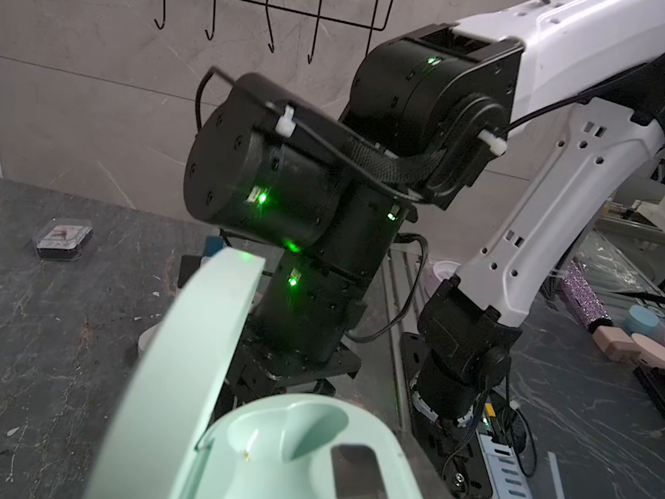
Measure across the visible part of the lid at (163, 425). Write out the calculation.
True span ≈ 1.3 cm
Opposite edges: (118, 408), (198, 439)
Apparent span = √((198 − 118)² + (439 − 408)²) = 86 px
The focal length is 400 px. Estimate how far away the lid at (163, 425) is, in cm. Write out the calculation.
Depth = focal length × true span ÷ apparent span = 400 × 1.3 ÷ 86 = 6.0 cm
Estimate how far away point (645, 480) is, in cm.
44.5
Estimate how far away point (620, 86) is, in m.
0.32
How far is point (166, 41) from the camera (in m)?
0.62
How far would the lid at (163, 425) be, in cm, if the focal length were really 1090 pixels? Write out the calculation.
Depth = focal length × true span ÷ apparent span = 1090 × 1.3 ÷ 86 = 16.5 cm
